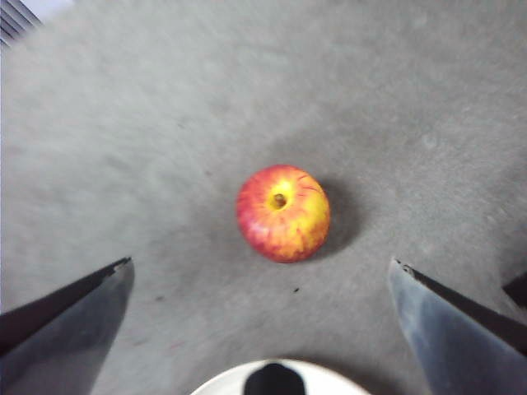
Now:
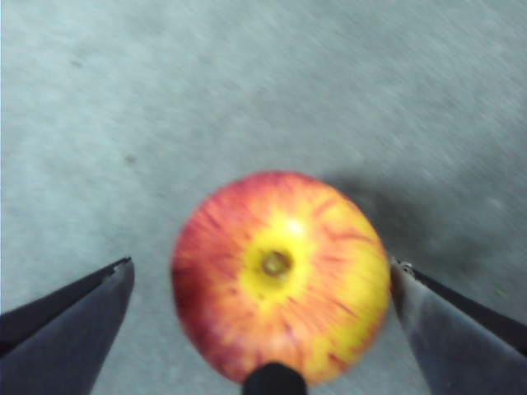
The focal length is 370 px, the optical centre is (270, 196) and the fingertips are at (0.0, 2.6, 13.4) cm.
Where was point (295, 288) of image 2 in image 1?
[286, 206]
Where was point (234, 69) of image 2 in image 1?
[264, 128]
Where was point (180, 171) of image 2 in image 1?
[233, 178]
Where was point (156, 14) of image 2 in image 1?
[224, 101]
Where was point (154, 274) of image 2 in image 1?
[217, 229]
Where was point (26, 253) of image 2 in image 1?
[149, 221]
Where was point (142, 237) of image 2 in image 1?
[213, 211]
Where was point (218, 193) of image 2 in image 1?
[258, 172]
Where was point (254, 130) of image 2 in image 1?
[273, 158]
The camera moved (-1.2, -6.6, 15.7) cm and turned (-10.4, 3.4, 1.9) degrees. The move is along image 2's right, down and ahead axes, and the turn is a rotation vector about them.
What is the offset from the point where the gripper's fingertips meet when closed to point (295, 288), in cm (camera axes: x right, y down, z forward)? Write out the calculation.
In image 1: (286, 206)
Lens distortion: small
Without the rotation = (286, 206) rotated by (10.4, -3.4, -1.9) degrees = (263, 138)
Shift in y = 138 - 288 = -150 px
Pixels from centre = 138 - 196 = -58 px
Depth = (focal length * move down - pixels from centre * move ahead) / shift = (370 * (-6.6) - (-58) * 15.7) / (-150) = (-2442 - (-910.6)) / (-150) = -1531.4 / (-150) = 10.2 cm
Right of the camera = (x - centre x) * depth / focal length = (295 - 270) * 10.2 / 370 = 0.7 cm
Down from the camera = (y - centre y) * depth / focal length = (288 - 196) * 10.2 / 370 = 2.5 cm
Offset = (right, down, depth) - fingertips = (0.7, 2.5, 10.2) - (0.0, 2.6, 13.4) = (0.7, -0.1, -3.2) cm
Between the fingers? maybe
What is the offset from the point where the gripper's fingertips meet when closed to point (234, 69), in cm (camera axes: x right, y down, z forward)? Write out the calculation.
In image 1: (264, 128)
Lens distortion: small, but the point shifts too little to triangulate reliably
Estimated depth: about 18.9 cm
Right of the camera = (x - centre x) * depth / focal length = (234 - 270) * 18.9 / 370 = -1.8 cm
Down from the camera = (y - centre y) * depth / focal length = (69 - 196) * 18.9 / 370 = -6.5 cm
Offset = (right, down, depth) - fingertips = (-1.8, -6.5, 18.9) - (0.0, 2.6, 13.4) = (-1.8, -9.1, 5.5) cm
Between the fingers? no
